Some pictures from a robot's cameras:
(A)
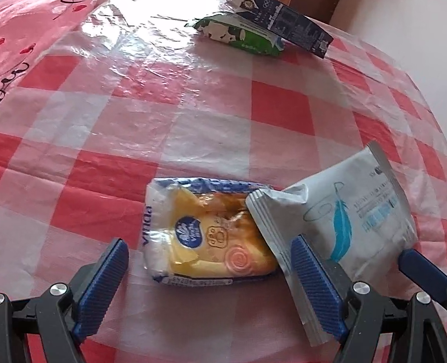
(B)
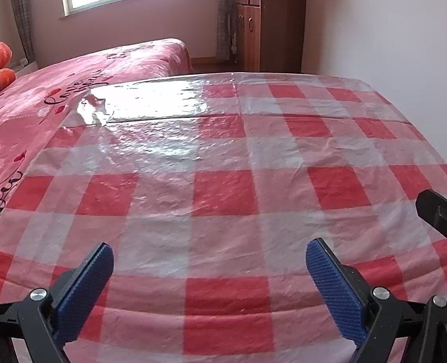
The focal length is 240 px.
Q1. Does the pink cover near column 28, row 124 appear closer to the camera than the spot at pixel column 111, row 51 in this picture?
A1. Yes.

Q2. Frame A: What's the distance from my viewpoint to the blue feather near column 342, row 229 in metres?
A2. 0.12 metres, roughly.

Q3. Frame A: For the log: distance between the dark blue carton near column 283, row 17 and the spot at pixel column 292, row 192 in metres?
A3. About 0.20 metres apart.

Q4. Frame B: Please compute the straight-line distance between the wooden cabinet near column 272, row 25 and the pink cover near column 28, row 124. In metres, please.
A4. About 1.42 metres apart.

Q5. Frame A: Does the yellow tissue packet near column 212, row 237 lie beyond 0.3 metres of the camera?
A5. No.

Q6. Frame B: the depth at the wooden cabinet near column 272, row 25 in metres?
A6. Somewhere near 1.27 metres.

